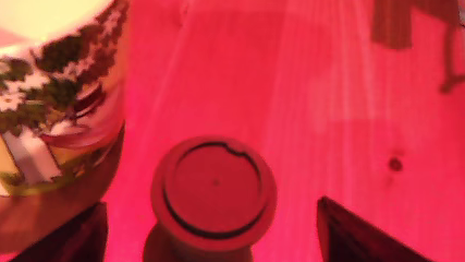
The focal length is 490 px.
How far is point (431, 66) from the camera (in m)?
0.228
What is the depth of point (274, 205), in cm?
14.0
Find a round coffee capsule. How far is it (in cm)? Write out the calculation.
Position in the image: (215, 189)
Edges: (151, 194), (276, 194)
Size in pixels = 276 - 151 = 125 px
Real size ~ 3.5 cm
Depth = focal length * real size / size in pixels = 490 * 3.5 / 125 = 13.7 cm
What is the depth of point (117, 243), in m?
0.167
